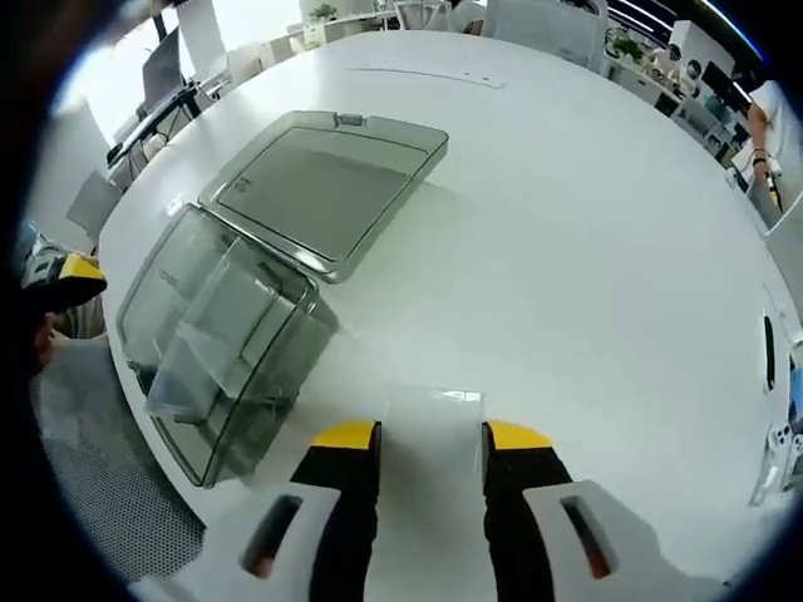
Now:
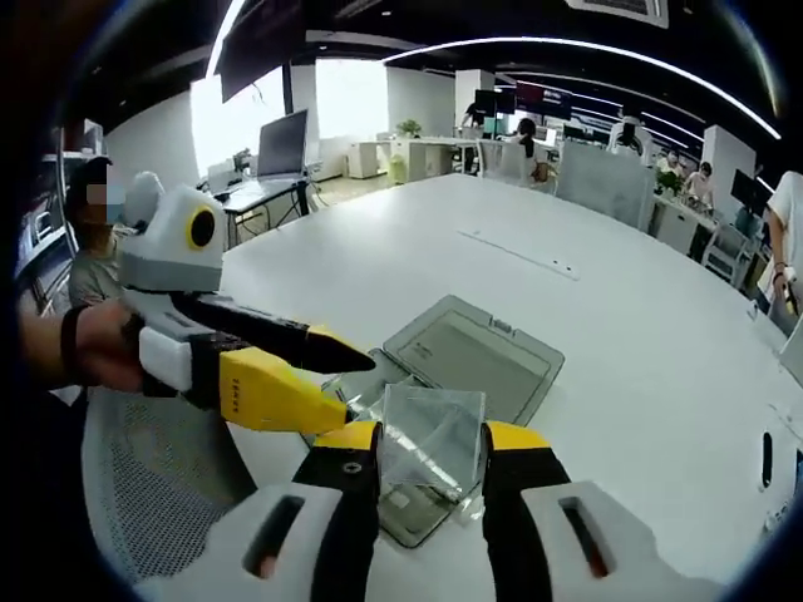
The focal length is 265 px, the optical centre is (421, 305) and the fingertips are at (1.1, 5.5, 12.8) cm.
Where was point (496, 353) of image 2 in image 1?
[354, 161]
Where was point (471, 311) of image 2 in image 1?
[313, 118]
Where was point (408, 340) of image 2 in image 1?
[230, 179]
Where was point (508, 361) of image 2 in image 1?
[370, 168]
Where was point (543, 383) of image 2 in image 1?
[414, 178]
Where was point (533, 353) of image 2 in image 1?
[398, 141]
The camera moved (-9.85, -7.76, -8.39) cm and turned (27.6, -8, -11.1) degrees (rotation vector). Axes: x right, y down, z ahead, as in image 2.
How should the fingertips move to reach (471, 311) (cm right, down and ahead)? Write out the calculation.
Match in image 1: (313, 118)
Lens distortion: too large to triangulate
Estimated depth ≈ 31.6 cm
Right of the camera = (x - centre x) * depth / focal length = (471 - 421) * 31.6 / 265 = 6.0 cm
Down from the camera = (y - centre y) * depth / focal length = (311 - 305) * 31.6 / 265 = 0.7 cm
From the fingertips = (right, down, depth) - fingertips = (6.0, 0.7, 31.6) - (1.1, 5.5, 12.8) = (4.9, -4.8, 18.8) cm
Between the fingers? no
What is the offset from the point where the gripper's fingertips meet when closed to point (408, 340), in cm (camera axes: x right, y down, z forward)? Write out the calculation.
Match in image 1: (230, 179)
Lens distortion: too large to triangulate
Estimated depth ≈ 29.2 cm
Right of the camera = (x - centre x) * depth / focal length = (408 - 421) * 29.2 / 265 = -1.4 cm
Down from the camera = (y - centre y) * depth / focal length = (340 - 305) * 29.2 / 265 = 3.9 cm
From the fingertips = (right, down, depth) - fingertips = (-1.4, 3.9, 29.2) - (1.1, 5.5, 12.8) = (-2.5, -1.6, 16.4) cm
Between the fingers? no
